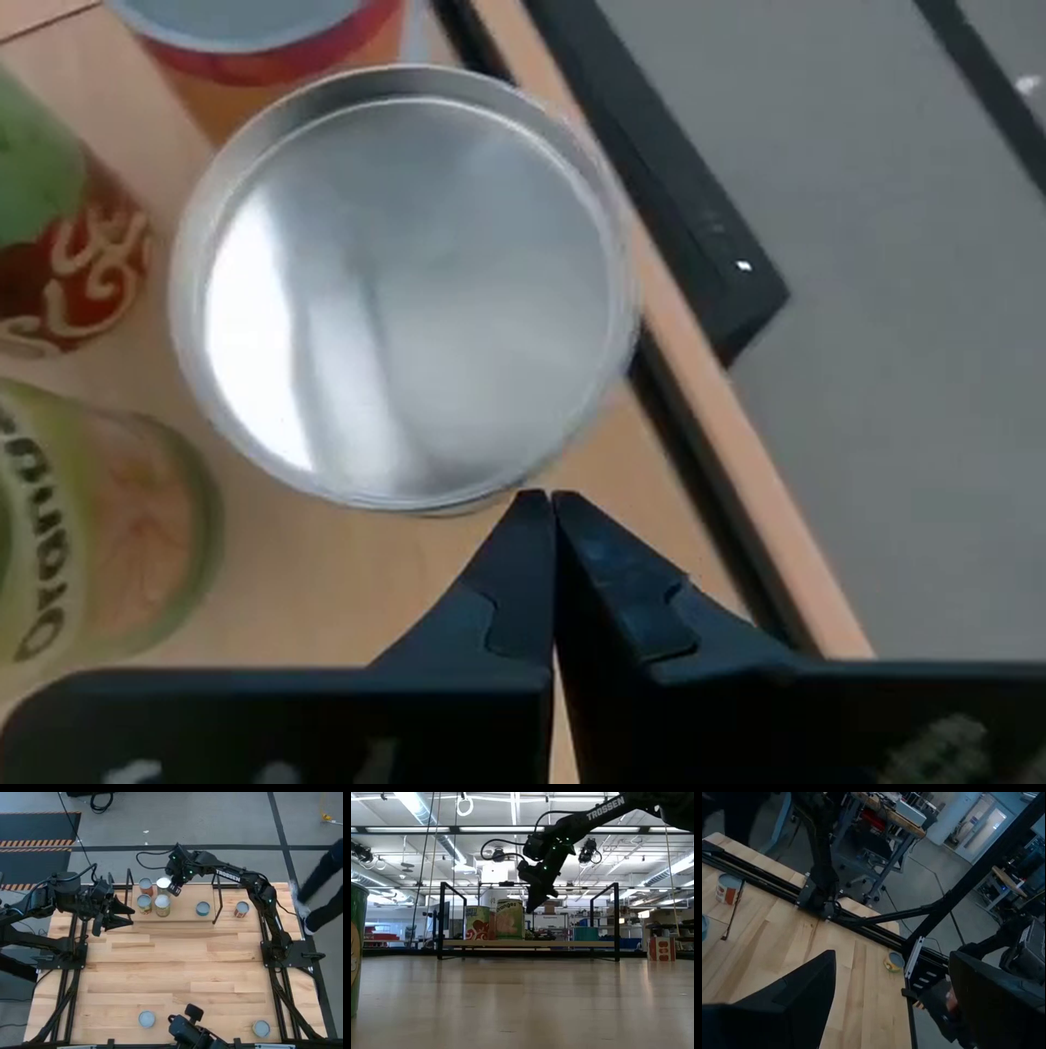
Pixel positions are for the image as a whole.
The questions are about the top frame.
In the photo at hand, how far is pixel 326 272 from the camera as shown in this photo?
11.0 cm

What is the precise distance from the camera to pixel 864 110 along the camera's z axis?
126.7 centimetres

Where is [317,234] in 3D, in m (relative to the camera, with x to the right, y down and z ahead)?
(-0.033, -0.025, 0.111)

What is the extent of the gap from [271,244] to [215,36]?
2.08 inches

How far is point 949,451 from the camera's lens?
3.809ft

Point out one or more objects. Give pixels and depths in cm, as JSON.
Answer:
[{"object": "silvery-topped can", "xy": [406, 295], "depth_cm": 11.0}]

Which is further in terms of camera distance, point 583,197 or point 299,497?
point 299,497

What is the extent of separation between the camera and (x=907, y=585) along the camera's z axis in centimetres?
111.4

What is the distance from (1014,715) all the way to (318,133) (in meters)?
0.112

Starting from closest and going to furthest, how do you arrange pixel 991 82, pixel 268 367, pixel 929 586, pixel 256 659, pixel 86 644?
pixel 268 367, pixel 86 644, pixel 256 659, pixel 929 586, pixel 991 82

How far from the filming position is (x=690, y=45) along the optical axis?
1.263 metres

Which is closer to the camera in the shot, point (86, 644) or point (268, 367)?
point (268, 367)

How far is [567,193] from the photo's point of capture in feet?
0.373

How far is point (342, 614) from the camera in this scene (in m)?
0.194

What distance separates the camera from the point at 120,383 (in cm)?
20.1

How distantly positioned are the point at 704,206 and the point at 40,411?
2.032ft

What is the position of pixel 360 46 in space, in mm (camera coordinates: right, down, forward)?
(-32, -68, 138)

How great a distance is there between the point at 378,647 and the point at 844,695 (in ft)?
0.575
